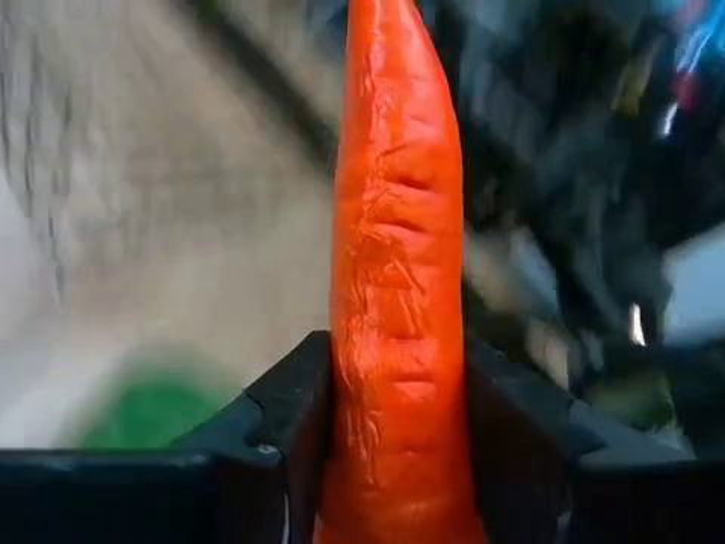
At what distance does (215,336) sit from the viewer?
0.315 metres

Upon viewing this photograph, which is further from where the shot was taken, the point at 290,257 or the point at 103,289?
the point at 290,257

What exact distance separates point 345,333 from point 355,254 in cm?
1.5

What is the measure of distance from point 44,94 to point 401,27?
0.317 m

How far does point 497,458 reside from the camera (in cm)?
8.0

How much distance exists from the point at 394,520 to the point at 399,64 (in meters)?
0.089

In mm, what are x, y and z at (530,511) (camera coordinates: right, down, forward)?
(24, 34, 70)

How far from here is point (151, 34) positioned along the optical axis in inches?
17.14

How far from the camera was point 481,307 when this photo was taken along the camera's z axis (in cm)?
53.6

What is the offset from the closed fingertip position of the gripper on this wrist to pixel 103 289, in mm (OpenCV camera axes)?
(-157, -10, 168)

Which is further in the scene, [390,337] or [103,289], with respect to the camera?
[103,289]

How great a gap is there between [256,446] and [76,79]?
0.381m

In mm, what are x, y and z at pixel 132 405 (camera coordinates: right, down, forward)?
(-123, 72, 255)

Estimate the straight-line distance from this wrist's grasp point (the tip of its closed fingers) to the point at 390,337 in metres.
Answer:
0.021

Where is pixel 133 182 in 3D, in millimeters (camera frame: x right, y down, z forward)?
(-160, -63, 334)

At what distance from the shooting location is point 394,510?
0.084 m

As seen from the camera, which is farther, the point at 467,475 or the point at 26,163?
the point at 26,163

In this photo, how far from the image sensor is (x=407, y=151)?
99mm

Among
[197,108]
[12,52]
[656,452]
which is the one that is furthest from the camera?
[197,108]

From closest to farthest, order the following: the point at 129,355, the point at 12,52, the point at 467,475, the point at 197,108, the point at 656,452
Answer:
1. the point at 656,452
2. the point at 467,475
3. the point at 129,355
4. the point at 12,52
5. the point at 197,108

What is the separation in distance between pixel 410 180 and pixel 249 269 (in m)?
0.286

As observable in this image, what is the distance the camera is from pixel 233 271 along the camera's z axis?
0.355m

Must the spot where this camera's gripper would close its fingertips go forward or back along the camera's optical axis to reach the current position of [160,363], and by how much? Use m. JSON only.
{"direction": "forward", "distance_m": 0.169}

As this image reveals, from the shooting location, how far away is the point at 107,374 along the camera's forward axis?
0.255 meters

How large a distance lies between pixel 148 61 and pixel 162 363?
0.278 m

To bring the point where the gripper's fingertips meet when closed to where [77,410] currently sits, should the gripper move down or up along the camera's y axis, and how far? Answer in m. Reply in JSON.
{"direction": "down", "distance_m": 0.049}

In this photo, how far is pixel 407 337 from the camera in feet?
0.296
